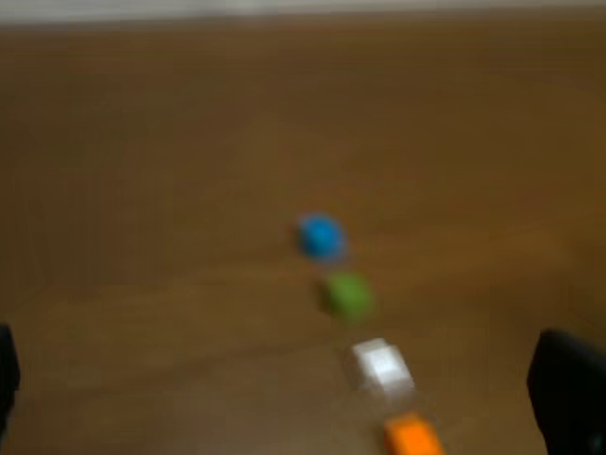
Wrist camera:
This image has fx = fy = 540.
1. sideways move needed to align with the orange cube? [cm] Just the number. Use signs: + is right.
9.1
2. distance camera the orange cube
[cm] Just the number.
39.0
